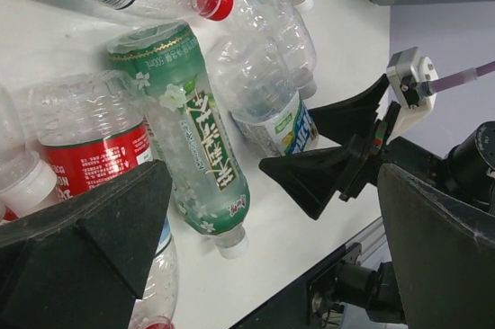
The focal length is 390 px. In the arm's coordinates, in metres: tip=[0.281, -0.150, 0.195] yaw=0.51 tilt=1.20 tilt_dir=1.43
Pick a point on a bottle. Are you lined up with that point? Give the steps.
Bottle: pixel (156, 52)
Where the gripper would land, going straight down: (74, 148)
Gap right in the picture ≈ 0.053 m
Gap up in the picture ≈ 0.061 m
Picture right, in the arm's axes = (cos(yaw), sin(yaw)) = (cos(0.51), sin(0.51)) = (0.873, 0.488)
Picture up, in the arm's axes = (-sin(yaw), cos(yaw)) = (-0.488, 0.873)
Move = gap right · picture right + gap up · picture up = 0.053 · (0.873, 0.488) + 0.061 · (-0.488, 0.873) = (0.017, 0.079) m
New position = tip + move = (0.281, -0.150) + (0.017, 0.079) = (0.298, -0.071) m
Length of the move = √(0.017² + 0.079²) = 0.081 m
Lined up (within 0.02 m)? 0.081 ≥ 0.02, so no
